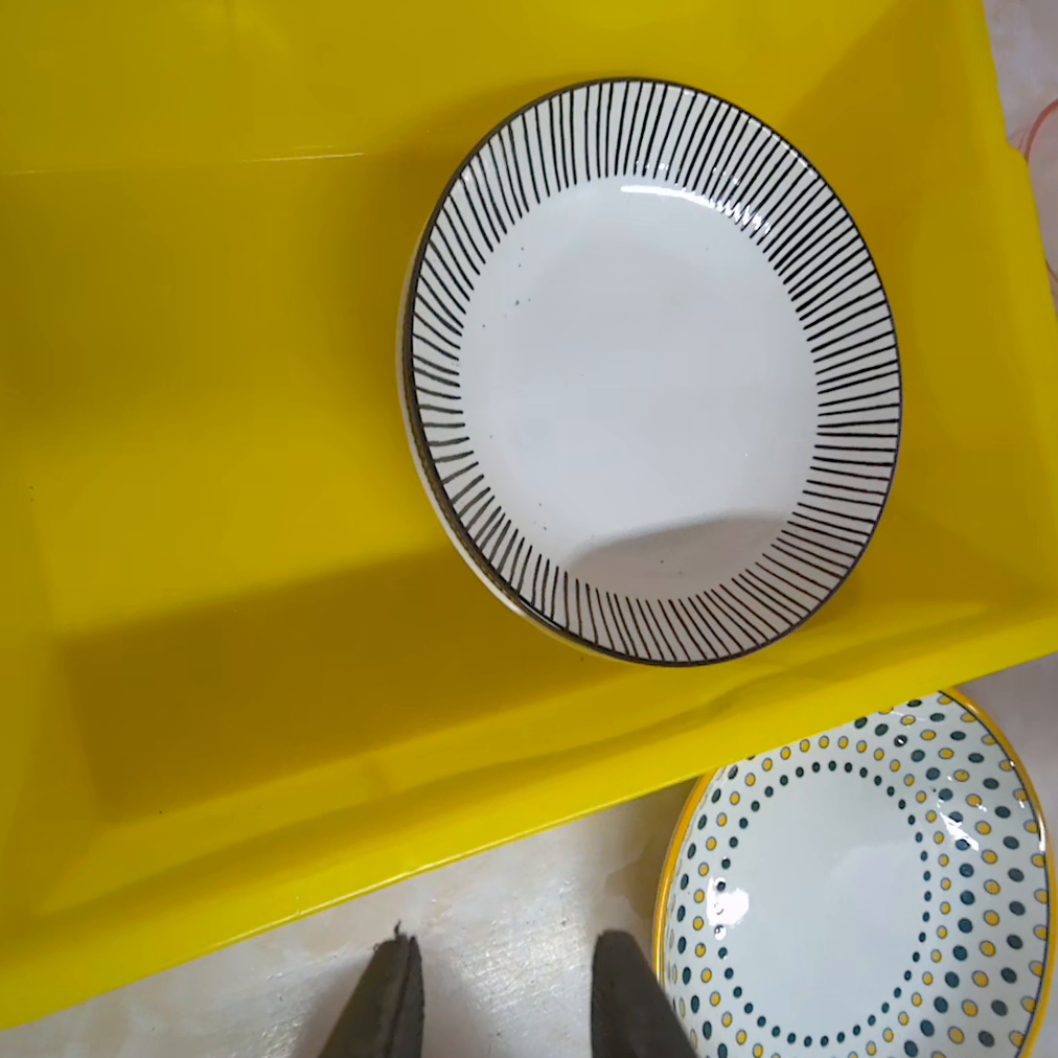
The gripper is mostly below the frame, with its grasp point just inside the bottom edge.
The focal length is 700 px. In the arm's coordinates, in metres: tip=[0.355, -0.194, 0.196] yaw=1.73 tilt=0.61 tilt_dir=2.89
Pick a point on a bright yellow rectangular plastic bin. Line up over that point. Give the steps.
Bright yellow rectangular plastic bin: at (200, 696)
Spot straight below the gripper: (396, 828)
Error right in the image ≈ -0.059 m
Error up in the image ≈ 0.028 m
Image right, in the arm's axes = (cos(yaw), sin(yaw)) = (cos(1.73), sin(1.73)) = (-0.159, 0.987)
Image up, in the arm's axes = (-sin(yaw), cos(yaw)) = (-0.987, -0.159)
Move = error right × image right + error up × image up = -0.059 × (-0.159, 0.987) + 0.028 × (-0.987, -0.159) = (-0.018, -0.063) m
New position = tip + move = (0.355, -0.194) + (-0.018, -0.063) = (0.337, -0.257) m
Distance to move = √((-0.018)² + (-0.063)²) = 0.066 m
Lined up already (within 0.02 m)? 0.066 ≥ 0.02, so no
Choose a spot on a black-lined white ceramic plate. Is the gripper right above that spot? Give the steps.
Black-lined white ceramic plate: at (652, 357)
Spot straight below the gripper: (396, 828)
Error right in the image ≈ 0.113 m
Error up in the image ≈ 0.155 m
Image right, in the arm's axes = (cos(yaw), sin(yaw)) = (cos(1.73), sin(1.73)) = (-0.159, 0.987)
Image up, in the arm's axes = (-sin(yaw), cos(yaw)) = (-0.987, -0.159)
Move = error right × image right + error up × image up = 0.113 × (-0.159, 0.987) + 0.155 × (-0.987, -0.159) = (-0.171, 0.087) m
New position = tip + move = (0.355, -0.194) + (-0.171, 0.087) = (0.184, -0.107) m
Distance to move = √((-0.171)² + 0.087²) = 0.192 m
Lined up (within 0.02 m)? 0.192 ≥ 0.02, so no
